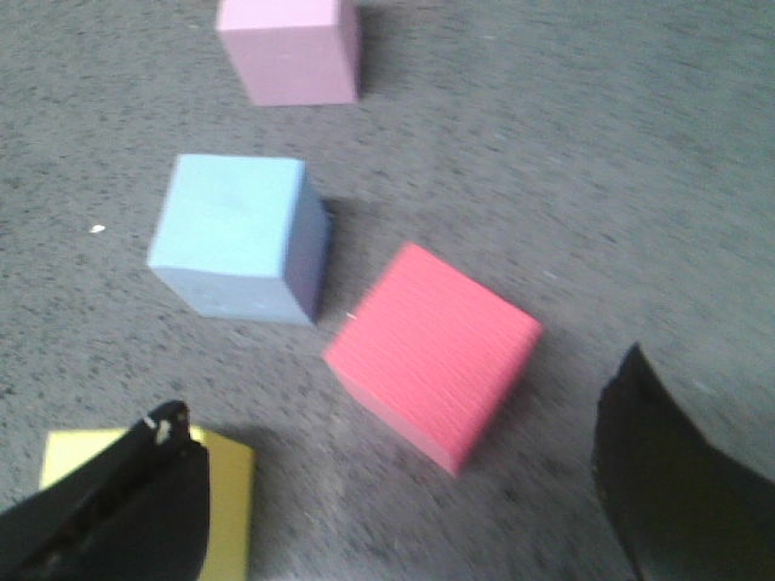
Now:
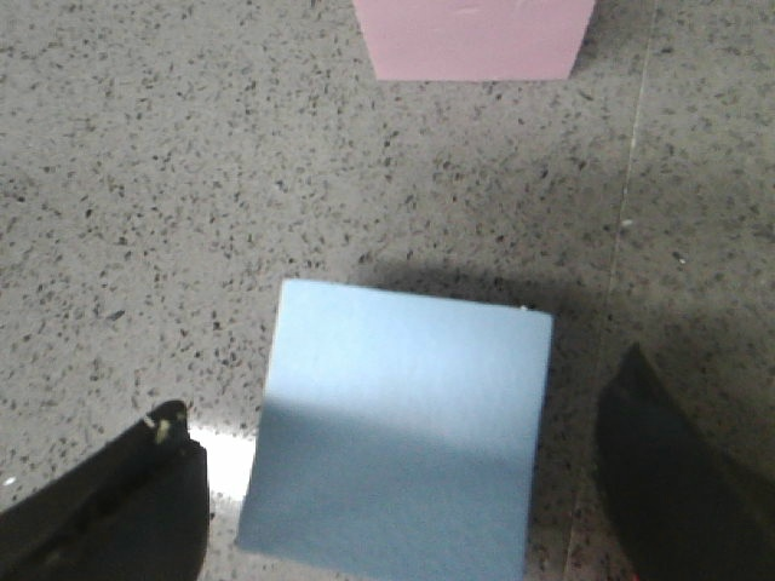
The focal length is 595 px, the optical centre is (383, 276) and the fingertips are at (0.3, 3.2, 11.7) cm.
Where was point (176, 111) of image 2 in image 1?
[140, 125]
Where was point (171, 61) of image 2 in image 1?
[140, 101]
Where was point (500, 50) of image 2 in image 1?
[312, 82]
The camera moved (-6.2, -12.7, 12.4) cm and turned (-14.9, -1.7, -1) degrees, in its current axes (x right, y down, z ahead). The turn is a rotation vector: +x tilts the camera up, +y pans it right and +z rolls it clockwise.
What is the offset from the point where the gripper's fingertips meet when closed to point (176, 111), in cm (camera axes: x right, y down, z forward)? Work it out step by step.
Match in image 1: (140, 125)
Lens distortion: small
With the camera's turn undone = (140, 125) rotated by (14.9, 1.7, 1) degrees = (139, -57)
Parallax in y = -57 − 111 = -168 px
Pixels from centre = -57 − 276 = -333 px
Depth = (focal length × move down − pixels from centre × move ahead) / parallax = (595 × (-12.7) − (-333) × 12.4) / (-168) = (-7556.5 − (-4129.2)) / (-168) = -3427.3 / (-168) = 20.4 cm
Right of the camera = (x − centre x) × depth / focal length = (176 − 383) × 20.4 / 595 = -7.1 cm
Down from the camera = (y − centre y) × depth / focal length = (111 − 276) × 20.4 / 595 = -5.7 cm
Offset = (right, down, depth) − fingertips = (-7.1, -5.7, 20.4) − (0.3, 3.2, 11.7) = (-7.4, -8.9, 8.7) cm
If I closed now, would that point be between the fingertips? no
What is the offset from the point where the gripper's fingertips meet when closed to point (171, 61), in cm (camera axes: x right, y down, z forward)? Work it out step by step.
Match in image 1: (140, 101)
Lens distortion: small
With the camera's turn undone = (140, 101) rotated by (14.9, 1.7, 1) degrees = (137, -87)
Parallax in y = -87 − 61 = -148 px
Pixels from centre = -87 − 276 = -363 px
Depth = (focal length × move down − pixels from centre × move ahead) / parallax = (595 × (-12.7) − (-363) × 12.4) / (-148) = (-7556.5 − (-4501.2)) / (-148) = -3055.3 / (-148) = 20.6 cm
Right of the camera = (x − centre x) × depth / focal length = (171 − 383) × 20.6 / 595 = -7.3 cm
Down from the camera = (y − centre y) × depth / focal length = (61 − 276) × 20.6 / 595 = -7.4 cm
Offset = (right, down, depth) − fingertips = (-7.3, -7.4, 20.6) − (0.3, 3.2, 11.7) = (-7.6, -10.6, 8.9) cm
If I closed now, would that point be between the fingertips? no
